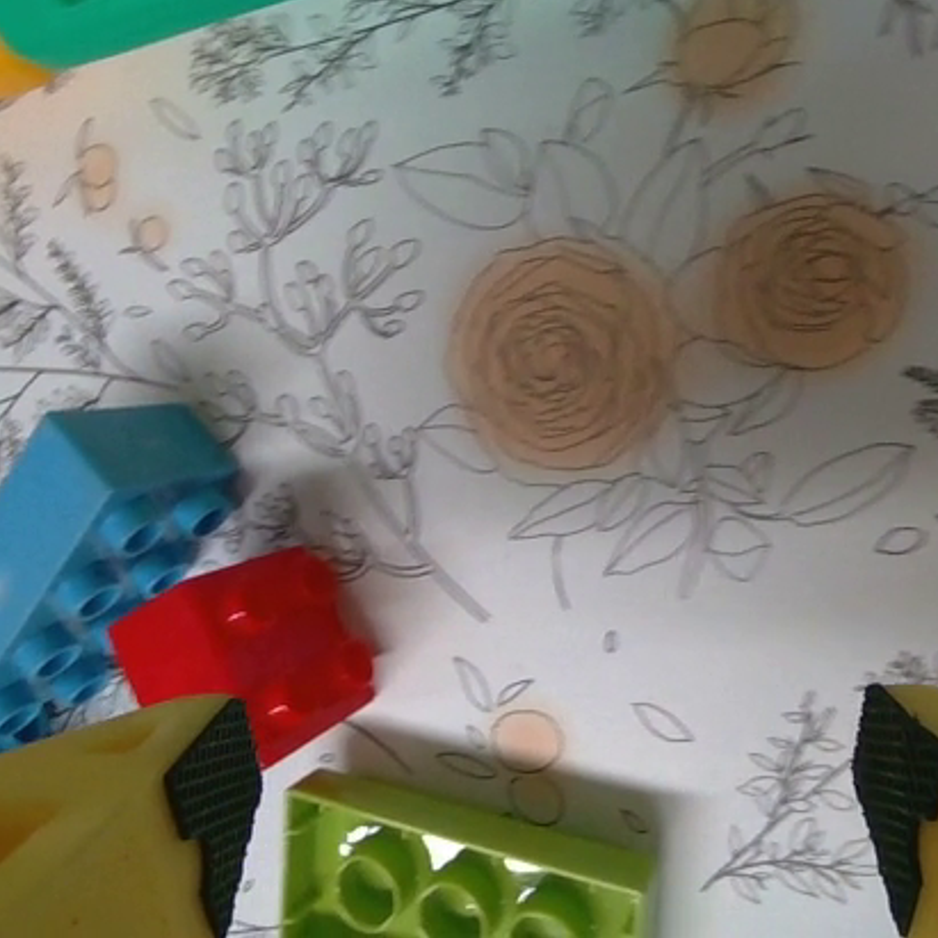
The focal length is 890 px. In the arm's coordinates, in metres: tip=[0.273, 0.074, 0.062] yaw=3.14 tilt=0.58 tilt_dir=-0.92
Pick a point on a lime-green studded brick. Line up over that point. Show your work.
Lime-green studded brick: at (462, 877)
Spot straight below the gripper: (673, 617)
Error right in the image ≈ -0.034 m
Error up in the image ≈ -0.043 m
Image right, in the arm's axes = (cos(yaw), sin(yaw)) = (cos(3.14), sin(3.14)) = (-1.000, 0.002)
Image up, in the arm's axes = (-sin(yaw), cos(yaw)) = (-0.002, -1.000)
Move = error right × image right + error up × image up = -0.034 × (-1.000, 0.002) + (-0.043) × (-0.002, -1.000) = (0.034, 0.043) m
Target = tip + move = (0.273, 0.074) + (0.034, 0.043) = (0.307, 0.117) m
Distance to move = √(0.034² + 0.043²) = 0.055 m
Lined up before moving (within 0.02 m)? 0.055 ≥ 0.02, so no
